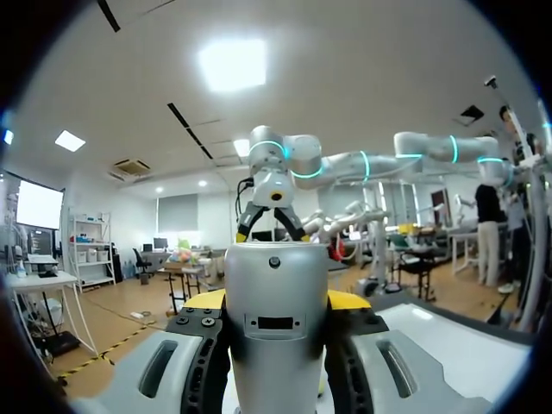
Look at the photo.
What depth does the camera see the spot at pixel column 291, row 95 at? ~6.1 ft
What's the depth of the spot at pixel column 157, row 85 in this frame? ~4.1 ft
At what distance from the camera does the spot at pixel column 188, row 141 appear? ~8.4 ft
Could you estimate how far the spot at pixel column 361, row 130 is from the camera? ~8.7 ft
does the spot at pixel column 373, row 299 exceed 3 ft in distance from the camera no
From the camera, how far is the spot at pixel column 204, row 79? ~4.6 ft
